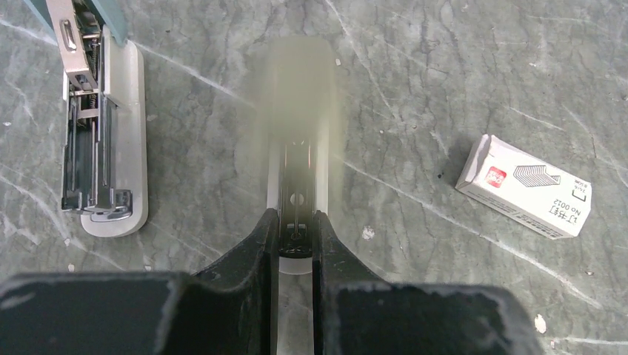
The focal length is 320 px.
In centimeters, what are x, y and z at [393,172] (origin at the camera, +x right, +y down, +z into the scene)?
(4.3, -0.4, 17.0)

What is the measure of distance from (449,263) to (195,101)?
15.9 cm

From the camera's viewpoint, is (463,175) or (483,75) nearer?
(463,175)

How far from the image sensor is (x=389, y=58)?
0.186 m

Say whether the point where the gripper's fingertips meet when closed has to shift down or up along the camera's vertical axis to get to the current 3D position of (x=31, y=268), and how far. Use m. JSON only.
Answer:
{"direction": "down", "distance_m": 0.026}

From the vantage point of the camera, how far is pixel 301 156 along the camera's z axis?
0.149 meters

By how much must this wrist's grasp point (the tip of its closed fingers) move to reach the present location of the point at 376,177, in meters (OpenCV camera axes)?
(0.040, -0.019, 0.020)

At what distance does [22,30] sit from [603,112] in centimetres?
33.7

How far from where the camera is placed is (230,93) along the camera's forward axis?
0.177 metres

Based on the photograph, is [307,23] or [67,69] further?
[307,23]

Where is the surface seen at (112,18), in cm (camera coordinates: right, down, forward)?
(-9.5, -7.6, 14.9)

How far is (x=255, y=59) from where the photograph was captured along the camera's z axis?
18.2 cm

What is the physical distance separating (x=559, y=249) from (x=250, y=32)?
20.6cm

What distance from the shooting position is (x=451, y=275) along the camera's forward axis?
160mm

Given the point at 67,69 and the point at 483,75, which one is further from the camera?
the point at 483,75

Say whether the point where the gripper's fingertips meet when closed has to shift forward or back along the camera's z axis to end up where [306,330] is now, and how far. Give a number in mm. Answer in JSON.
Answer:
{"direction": "back", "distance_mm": 96}

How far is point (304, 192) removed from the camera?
0.486 feet

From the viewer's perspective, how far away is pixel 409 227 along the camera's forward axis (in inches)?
6.46

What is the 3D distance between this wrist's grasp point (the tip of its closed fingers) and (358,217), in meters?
0.033

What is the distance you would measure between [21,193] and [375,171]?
18.2cm

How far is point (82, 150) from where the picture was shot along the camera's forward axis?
5.55 inches

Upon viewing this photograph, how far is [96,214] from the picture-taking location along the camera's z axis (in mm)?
151

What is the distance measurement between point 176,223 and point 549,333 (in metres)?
0.193

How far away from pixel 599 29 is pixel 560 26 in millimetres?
24

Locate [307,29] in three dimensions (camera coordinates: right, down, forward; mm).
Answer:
(-3, -89, 188)
